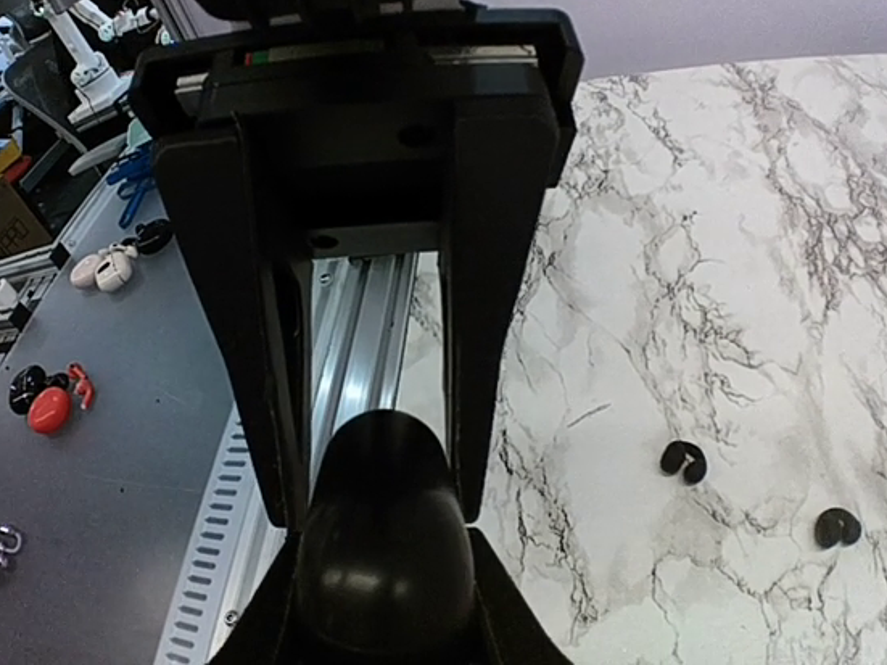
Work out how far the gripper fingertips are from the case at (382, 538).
Approx. 3.3 cm.
